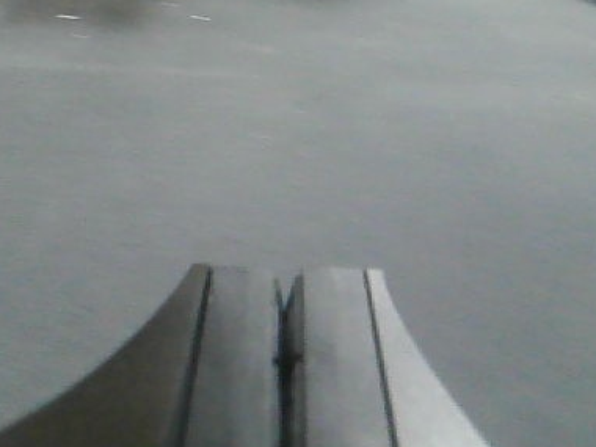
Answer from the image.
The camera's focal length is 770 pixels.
Q: Which is nearest the camera out of point column 347, row 309 and point column 127, row 300?
A: point column 347, row 309
Q: Between point column 592, row 14 and point column 30, row 250, which is nearer the lens?
A: point column 30, row 250
Q: How far from the camera would you say point column 290, row 30 is?
A: 0.859 m
Q: Is point column 231, row 35 nearer the camera than point column 476, row 210, or is it the reverse?
A: point column 476, row 210
Q: So how far is point column 476, row 210 from point column 592, row 14?
A: 0.718 m
